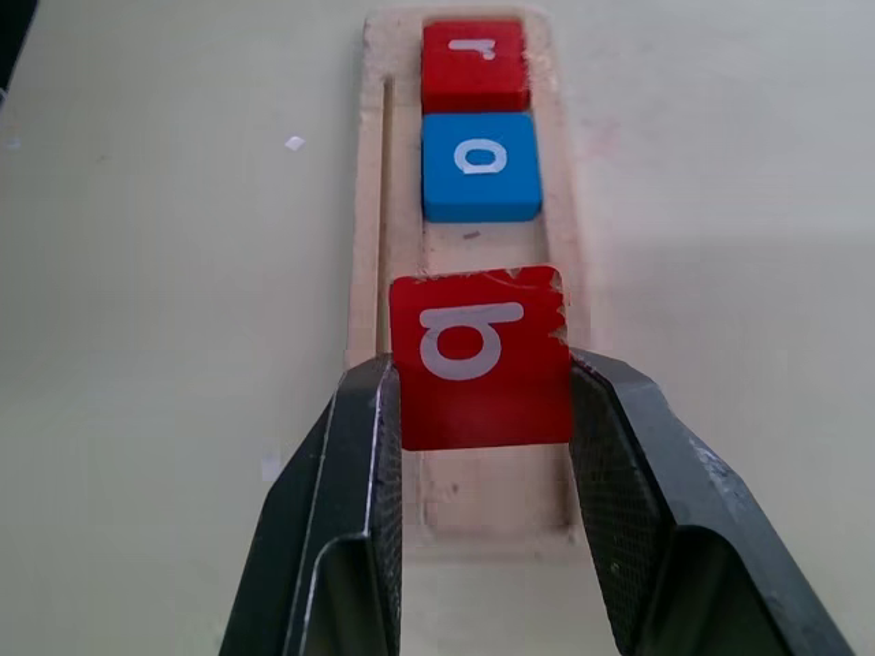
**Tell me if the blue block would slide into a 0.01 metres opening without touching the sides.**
no

